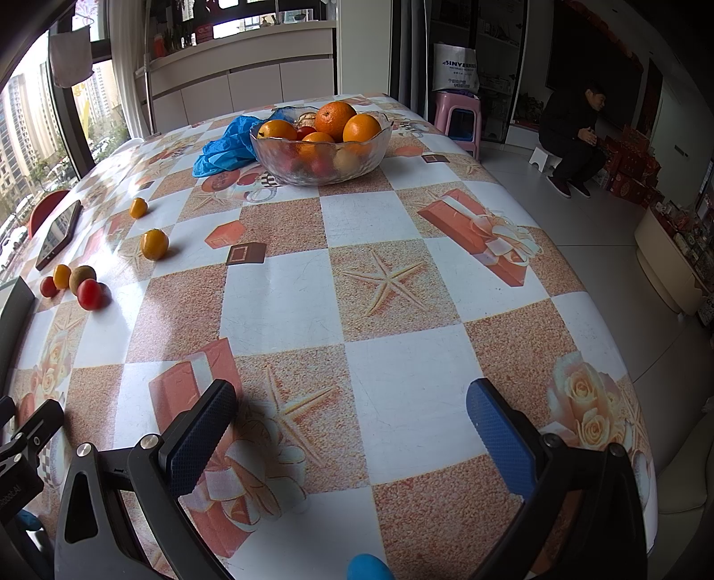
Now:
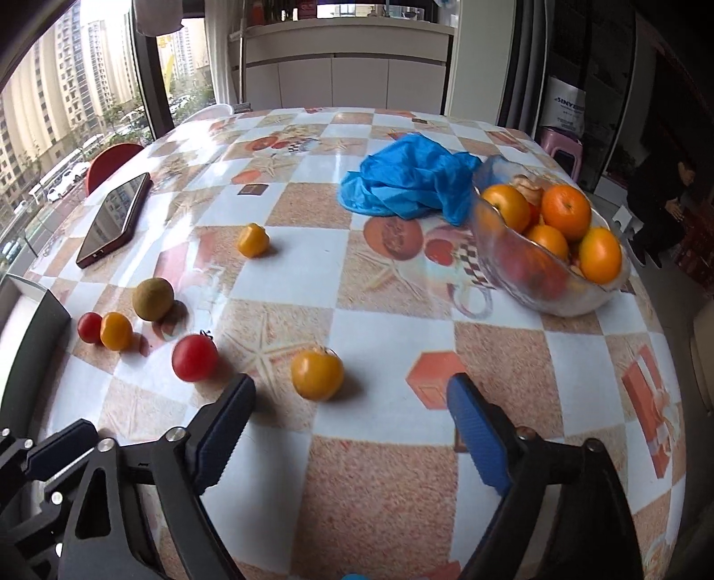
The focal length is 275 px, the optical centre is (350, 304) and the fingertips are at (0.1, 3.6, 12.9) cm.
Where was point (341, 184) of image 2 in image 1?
[194, 165]
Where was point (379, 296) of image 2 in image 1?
[200, 210]
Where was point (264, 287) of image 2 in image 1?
[142, 228]
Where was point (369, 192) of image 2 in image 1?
[206, 162]
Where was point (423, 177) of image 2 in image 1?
[235, 139]
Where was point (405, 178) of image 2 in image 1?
[226, 145]
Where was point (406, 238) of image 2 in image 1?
[227, 179]
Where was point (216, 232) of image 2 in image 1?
[121, 214]
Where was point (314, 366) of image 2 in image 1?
[147, 236]
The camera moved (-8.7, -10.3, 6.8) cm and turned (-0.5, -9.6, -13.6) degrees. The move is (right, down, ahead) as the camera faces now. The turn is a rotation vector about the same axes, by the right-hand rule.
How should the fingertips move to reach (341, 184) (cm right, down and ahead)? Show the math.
Match in image 1: (194, 165)
Lens distortion: too large to triangulate
Depth by eye ≈ 20.5 cm
Right of the camera ≈ -0.7 cm
Down from the camera ≈ -9.6 cm
From the fingertips = (right, down, depth) - fingertips = (-0.7, -9.6, 20.5) - (0.1, 3.6, 12.9) = (-0.8, -13.2, 7.6) cm
Between the fingers? no
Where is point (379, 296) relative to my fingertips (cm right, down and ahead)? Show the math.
Match in image 1: (200, 210)
Lens distortion: too large to triangulate
Depth by eye ≈ 14.8 cm
Right of the camera = (x - centre x) · depth / focal length = (379 - 350) · 14.8 / 275 = 1.6 cm
Down from the camera = (y - centre y) · depth / focal length = (296 - 304) · 14.8 / 275 = -0.4 cm
From the fingertips = (right, down, depth) - fingertips = (1.6, -0.4, 14.8) - (0.1, 3.6, 12.9) = (1.5, -4.0, 1.9) cm
Between the fingers? no
